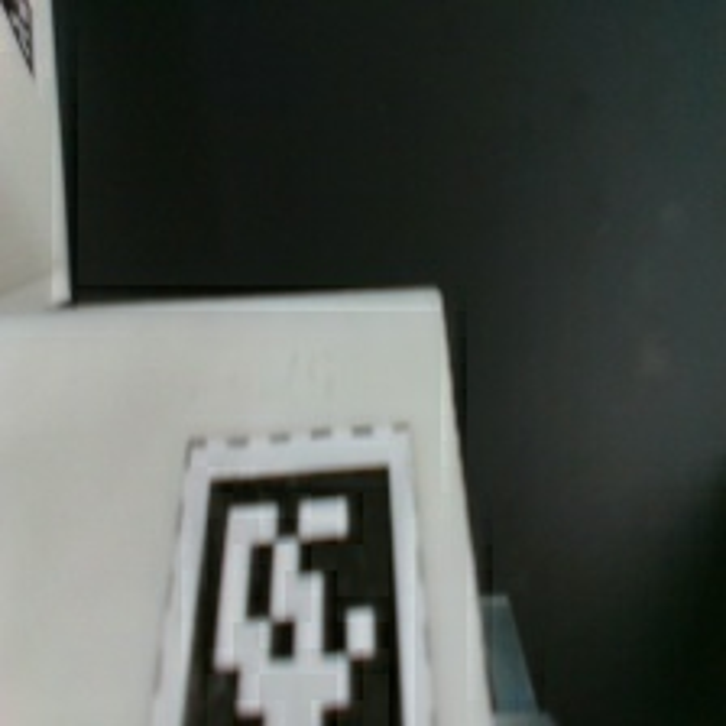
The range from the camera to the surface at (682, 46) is 19.9cm.
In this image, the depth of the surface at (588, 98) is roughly 19.3cm.
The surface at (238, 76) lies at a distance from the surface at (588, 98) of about 13.1cm.
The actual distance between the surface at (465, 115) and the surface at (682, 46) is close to 8.8cm.
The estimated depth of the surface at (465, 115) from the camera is 19.0cm.
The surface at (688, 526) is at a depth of 15.1cm.
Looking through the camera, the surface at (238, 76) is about 19.3cm away.
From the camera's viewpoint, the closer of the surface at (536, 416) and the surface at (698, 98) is the surface at (536, 416).
